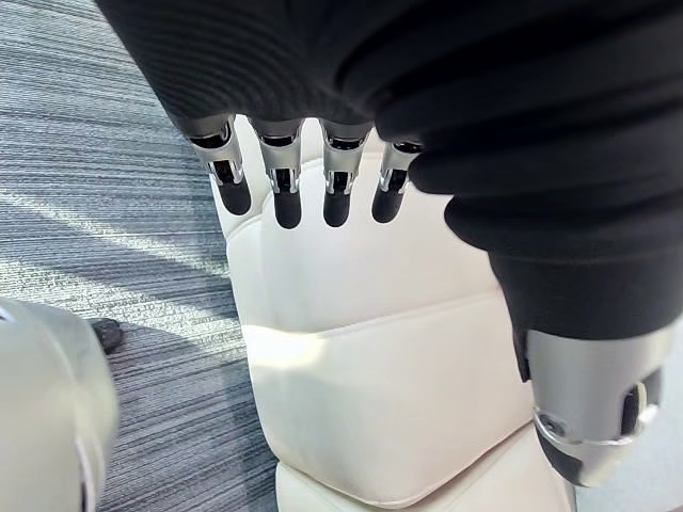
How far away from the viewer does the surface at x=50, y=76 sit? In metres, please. About 0.528 m.
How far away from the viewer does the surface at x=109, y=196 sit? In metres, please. About 0.536 m.
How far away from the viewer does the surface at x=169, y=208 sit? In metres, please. About 0.576 m.
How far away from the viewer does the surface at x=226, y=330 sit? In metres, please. About 0.597 m.
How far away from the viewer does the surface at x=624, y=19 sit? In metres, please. About 0.038 m.
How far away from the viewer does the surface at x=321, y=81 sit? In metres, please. About 0.064 m.
